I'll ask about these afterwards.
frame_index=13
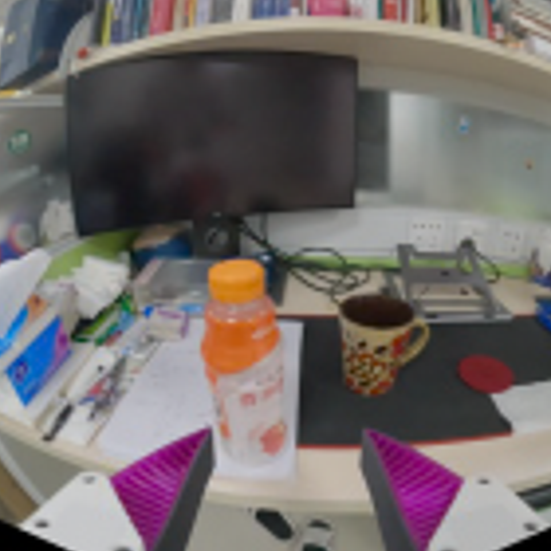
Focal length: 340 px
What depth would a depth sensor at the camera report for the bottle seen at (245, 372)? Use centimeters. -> 24 cm
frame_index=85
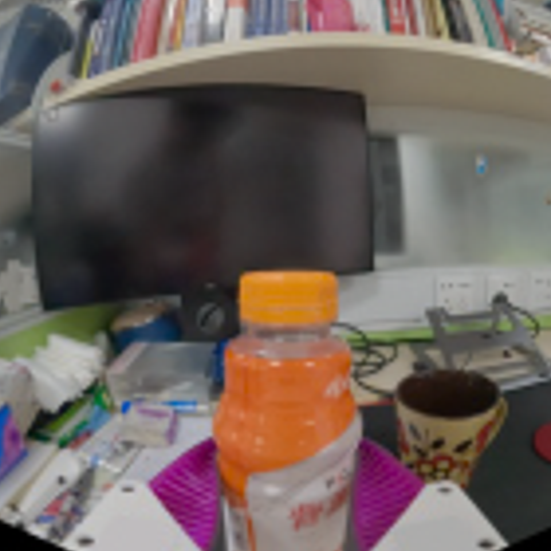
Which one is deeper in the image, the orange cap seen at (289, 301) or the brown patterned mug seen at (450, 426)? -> the brown patterned mug
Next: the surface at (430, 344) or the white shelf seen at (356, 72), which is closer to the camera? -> the white shelf seen at (356, 72)
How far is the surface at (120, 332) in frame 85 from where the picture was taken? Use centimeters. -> 56 cm
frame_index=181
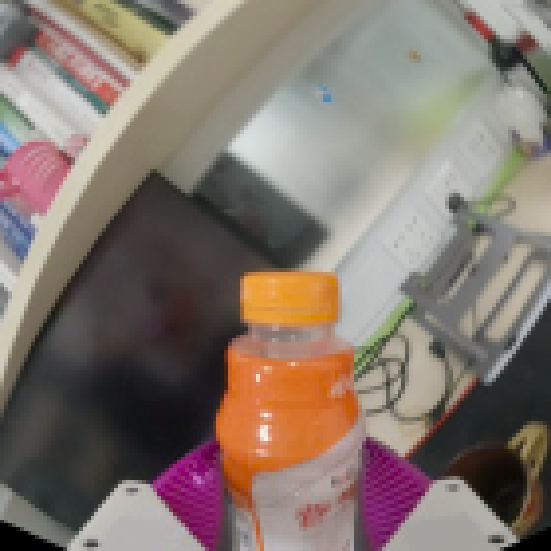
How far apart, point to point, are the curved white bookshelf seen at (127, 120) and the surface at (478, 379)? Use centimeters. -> 47 cm
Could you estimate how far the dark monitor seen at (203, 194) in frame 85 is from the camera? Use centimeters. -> 50 cm
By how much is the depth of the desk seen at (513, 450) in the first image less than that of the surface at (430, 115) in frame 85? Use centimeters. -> 31 cm
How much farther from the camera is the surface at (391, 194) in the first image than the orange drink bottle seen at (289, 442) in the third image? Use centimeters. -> 63 cm
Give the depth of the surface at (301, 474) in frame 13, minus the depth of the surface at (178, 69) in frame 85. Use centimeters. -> -11 cm
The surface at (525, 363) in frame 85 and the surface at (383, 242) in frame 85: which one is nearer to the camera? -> the surface at (525, 363) in frame 85
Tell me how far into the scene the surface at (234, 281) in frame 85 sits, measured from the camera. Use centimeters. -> 53 cm
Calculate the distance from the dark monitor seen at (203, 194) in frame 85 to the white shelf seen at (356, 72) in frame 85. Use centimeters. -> 30 cm
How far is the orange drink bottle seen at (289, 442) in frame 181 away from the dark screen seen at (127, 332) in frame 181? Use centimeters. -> 38 cm
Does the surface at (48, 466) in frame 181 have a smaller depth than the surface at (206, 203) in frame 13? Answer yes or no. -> yes
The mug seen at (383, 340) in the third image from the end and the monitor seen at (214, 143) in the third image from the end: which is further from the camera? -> the monitor
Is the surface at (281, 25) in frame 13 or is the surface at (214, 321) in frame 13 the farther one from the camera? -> the surface at (281, 25) in frame 13
